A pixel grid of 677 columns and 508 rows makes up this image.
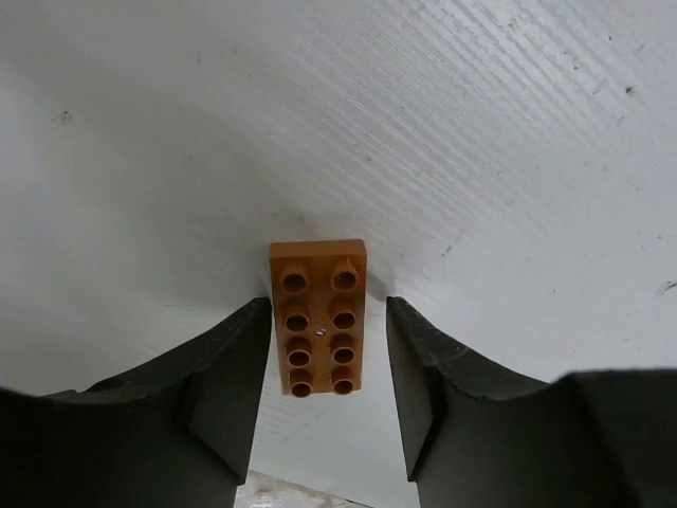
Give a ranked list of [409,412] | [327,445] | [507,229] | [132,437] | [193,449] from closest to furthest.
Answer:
[132,437], [193,449], [409,412], [507,229], [327,445]

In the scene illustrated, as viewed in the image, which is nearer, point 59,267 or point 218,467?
point 218,467

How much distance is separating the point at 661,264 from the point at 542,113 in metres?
0.086

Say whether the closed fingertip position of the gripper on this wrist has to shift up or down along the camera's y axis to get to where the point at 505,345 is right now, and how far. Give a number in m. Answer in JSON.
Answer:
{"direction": "down", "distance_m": 0.020}

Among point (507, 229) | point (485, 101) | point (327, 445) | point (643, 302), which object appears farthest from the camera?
point (327, 445)

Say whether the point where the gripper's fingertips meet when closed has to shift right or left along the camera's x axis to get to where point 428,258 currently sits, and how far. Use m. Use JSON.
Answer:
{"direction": "right", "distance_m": 0.037}

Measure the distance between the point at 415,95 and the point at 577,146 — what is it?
0.187ft

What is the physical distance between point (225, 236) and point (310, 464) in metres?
0.127

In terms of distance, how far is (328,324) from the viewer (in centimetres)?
14.4

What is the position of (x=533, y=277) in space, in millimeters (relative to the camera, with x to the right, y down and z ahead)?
(73, 7, 157)

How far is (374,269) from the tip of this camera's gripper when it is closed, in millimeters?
22

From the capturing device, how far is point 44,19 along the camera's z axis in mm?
100

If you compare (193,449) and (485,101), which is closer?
(193,449)

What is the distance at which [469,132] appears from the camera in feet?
0.413

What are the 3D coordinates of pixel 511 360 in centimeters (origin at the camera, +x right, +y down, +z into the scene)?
(7.3, 4.3, 17.8)

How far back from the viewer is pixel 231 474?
0.321 ft

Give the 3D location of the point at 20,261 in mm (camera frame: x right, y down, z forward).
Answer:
(-103, 1, 132)

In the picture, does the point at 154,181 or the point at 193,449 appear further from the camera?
the point at 154,181

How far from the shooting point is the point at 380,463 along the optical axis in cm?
20.6

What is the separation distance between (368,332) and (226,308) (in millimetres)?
55

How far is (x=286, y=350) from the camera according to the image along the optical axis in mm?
148

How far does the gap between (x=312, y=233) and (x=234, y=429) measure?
0.064 metres

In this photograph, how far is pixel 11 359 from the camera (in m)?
0.151

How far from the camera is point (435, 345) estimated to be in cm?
9.5

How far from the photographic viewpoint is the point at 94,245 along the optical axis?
13.1 cm

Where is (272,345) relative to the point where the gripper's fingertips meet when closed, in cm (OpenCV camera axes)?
(-2.1, 1.7, 1.0)
